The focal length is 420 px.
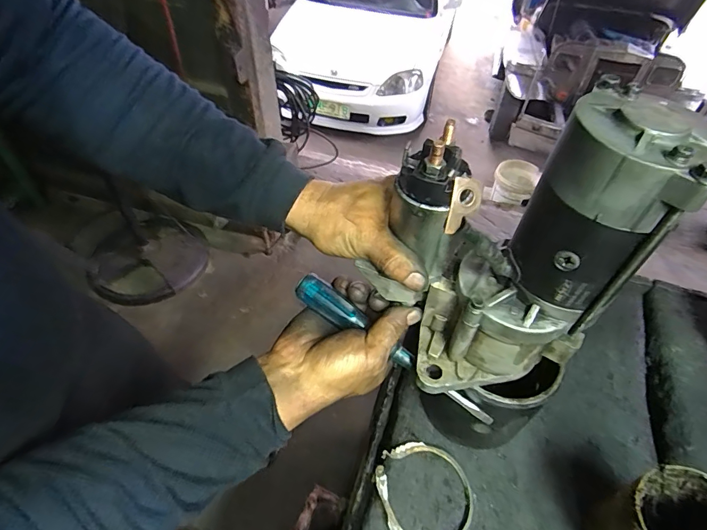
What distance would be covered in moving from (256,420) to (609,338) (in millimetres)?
422

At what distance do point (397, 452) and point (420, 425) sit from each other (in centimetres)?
4.0

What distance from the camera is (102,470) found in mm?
270

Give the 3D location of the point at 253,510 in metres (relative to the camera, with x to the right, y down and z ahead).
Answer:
(-0.244, 0.601, 1.034)

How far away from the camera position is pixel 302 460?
1115 mm

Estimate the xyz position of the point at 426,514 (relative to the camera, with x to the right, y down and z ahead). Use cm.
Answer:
(6.6, 22.7, 37.9)

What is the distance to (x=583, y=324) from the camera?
283mm

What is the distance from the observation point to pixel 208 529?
3.276 feet

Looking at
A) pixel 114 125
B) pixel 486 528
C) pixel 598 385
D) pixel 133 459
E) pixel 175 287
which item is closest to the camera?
pixel 133 459

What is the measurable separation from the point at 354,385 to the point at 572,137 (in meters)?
0.229

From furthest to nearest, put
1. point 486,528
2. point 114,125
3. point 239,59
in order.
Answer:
1. point 239,59
2. point 486,528
3. point 114,125

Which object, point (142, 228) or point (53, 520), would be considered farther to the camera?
point (142, 228)

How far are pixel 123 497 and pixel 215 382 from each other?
0.086 m

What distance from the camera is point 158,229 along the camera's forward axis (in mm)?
1509

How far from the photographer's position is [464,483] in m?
0.392

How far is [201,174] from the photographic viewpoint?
1.066 feet

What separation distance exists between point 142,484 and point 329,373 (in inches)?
5.46

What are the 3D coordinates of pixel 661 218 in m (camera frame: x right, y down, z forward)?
(0.161, -0.024, 0.212)

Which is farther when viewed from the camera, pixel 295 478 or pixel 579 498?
pixel 295 478

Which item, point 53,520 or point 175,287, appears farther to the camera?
point 175,287

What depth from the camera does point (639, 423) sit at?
422 mm

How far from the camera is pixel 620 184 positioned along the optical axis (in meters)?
0.209

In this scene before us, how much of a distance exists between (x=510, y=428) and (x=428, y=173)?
24.8 cm
